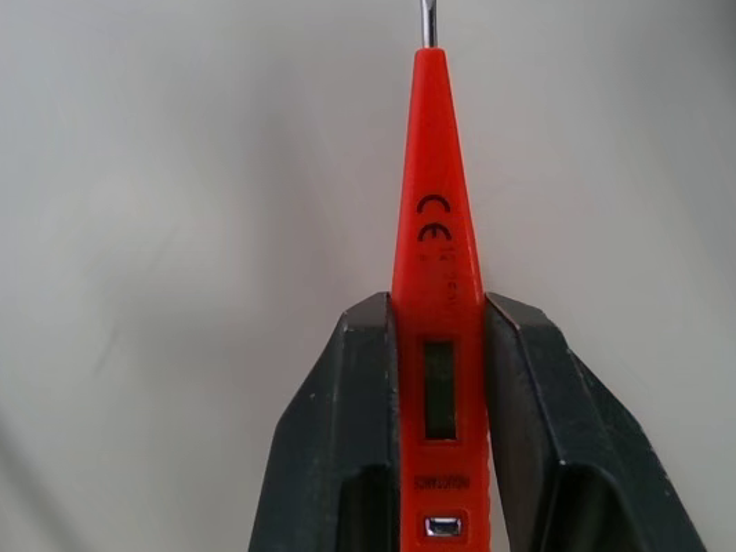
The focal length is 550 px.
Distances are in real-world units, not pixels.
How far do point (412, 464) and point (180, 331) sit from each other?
64 mm

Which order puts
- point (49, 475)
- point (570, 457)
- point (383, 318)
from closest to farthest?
point (570, 457)
point (383, 318)
point (49, 475)

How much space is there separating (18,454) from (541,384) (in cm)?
11.6

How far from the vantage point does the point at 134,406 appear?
12.3cm

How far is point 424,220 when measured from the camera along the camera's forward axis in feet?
0.295

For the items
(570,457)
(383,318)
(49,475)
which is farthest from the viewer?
(49,475)

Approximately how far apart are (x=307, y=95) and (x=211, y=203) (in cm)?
3.5

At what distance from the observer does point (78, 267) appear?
0.426 feet

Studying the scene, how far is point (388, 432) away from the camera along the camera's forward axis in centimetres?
6.3

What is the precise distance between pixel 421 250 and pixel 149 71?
9.4cm

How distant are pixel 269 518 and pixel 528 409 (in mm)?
33

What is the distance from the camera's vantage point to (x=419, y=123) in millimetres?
92

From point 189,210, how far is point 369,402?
84mm

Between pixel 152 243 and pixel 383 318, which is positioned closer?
pixel 383 318

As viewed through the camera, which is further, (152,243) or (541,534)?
(152,243)

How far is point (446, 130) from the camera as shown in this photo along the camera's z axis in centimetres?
9.2

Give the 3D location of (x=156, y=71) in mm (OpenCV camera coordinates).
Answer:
(-53, -52, 139)

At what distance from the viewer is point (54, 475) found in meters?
0.121

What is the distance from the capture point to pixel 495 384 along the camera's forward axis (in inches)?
3.28

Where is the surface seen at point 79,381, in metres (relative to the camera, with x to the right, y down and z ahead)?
(-0.065, 0.024, 0.125)

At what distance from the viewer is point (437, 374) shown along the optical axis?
89mm

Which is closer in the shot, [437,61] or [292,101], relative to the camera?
[437,61]

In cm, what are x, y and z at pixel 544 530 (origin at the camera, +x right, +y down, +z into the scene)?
(2.1, 3.1, 6.3)
